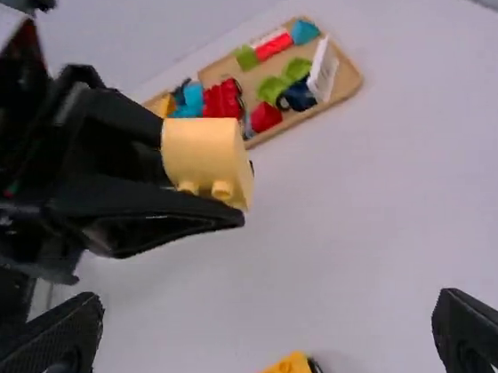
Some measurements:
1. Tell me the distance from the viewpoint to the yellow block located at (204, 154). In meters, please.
0.145 m
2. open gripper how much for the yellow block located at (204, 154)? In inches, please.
1.5 in
